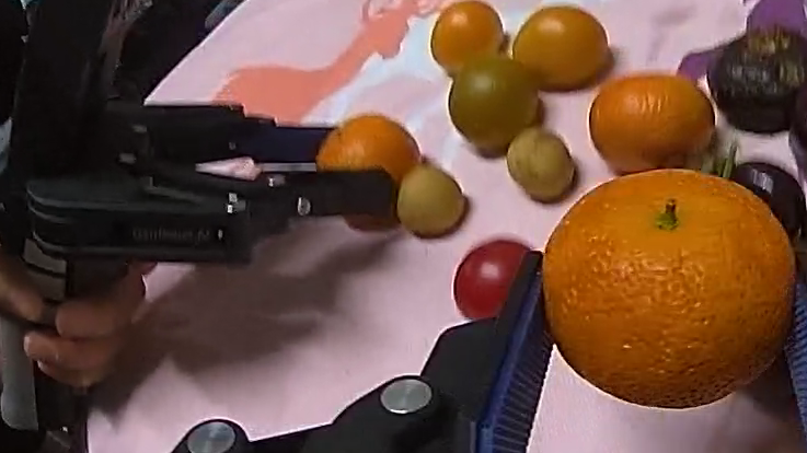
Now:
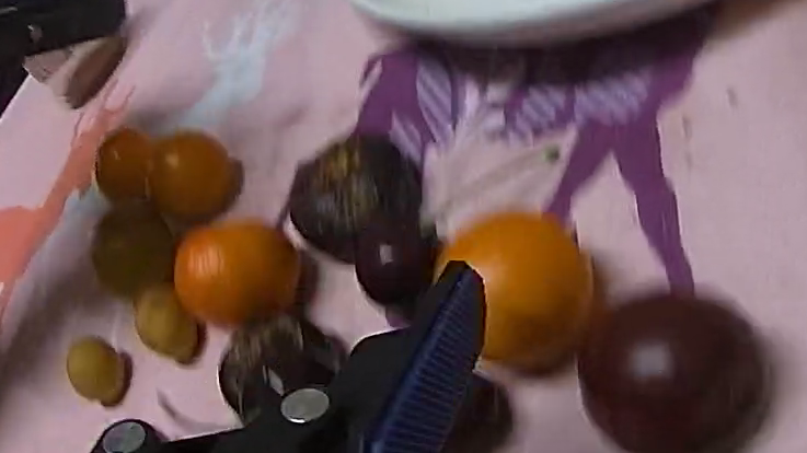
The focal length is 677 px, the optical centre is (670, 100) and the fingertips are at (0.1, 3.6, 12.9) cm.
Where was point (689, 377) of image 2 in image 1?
out of view
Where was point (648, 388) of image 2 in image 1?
out of view
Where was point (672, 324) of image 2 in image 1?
out of view
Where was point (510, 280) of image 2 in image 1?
out of view
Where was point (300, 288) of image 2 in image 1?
[712, 142]
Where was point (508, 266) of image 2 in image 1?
out of view
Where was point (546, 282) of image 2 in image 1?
out of view
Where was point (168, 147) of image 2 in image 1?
[545, 14]
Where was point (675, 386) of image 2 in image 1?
out of view
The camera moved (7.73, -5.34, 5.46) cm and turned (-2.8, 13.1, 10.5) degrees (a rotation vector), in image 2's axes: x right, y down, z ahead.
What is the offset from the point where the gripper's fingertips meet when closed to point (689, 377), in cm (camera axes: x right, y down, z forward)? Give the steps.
In image 1: out of view, so can't triangulate
Estimated depth: about 11.6 cm
Right of the camera: about 0.4 cm
Down from the camera: about 5.0 cm
From the fingertips = (right, down, depth) - fingertips = (0.4, 5.0, 11.6) - (0.1, 3.6, 12.9) = (0.3, 1.4, -1.3) cm
Between the fingers? maybe
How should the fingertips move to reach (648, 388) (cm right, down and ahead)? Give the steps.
In image 1: out of view, so can't triangulate
Estimated depth: about 11.7 cm
Right of the camera: about -0.4 cm
Down from the camera: about 5.3 cm
From the fingertips = (right, down, depth) - fingertips = (-0.4, 5.3, 11.7) - (0.1, 3.6, 12.9) = (-0.5, 1.7, -1.2) cm
Between the fingers? maybe
